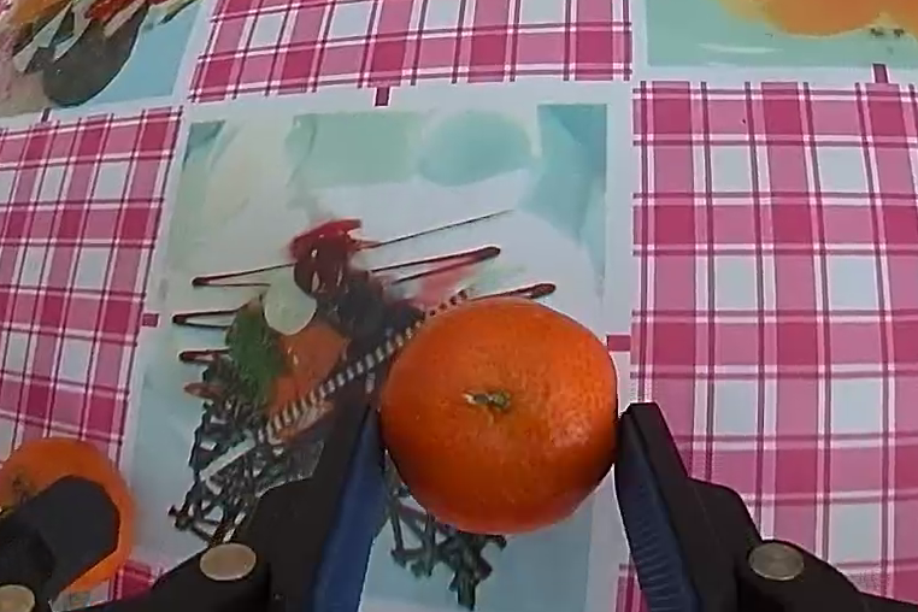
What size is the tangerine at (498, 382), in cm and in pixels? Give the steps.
Actual size ≈ 3.8 cm
Edge pixels: (498, 298), (498, 534)
Apparent size = 534 - 298 = 236 px
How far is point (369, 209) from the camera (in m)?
0.18
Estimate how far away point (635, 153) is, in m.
0.17
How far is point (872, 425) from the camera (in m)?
0.14
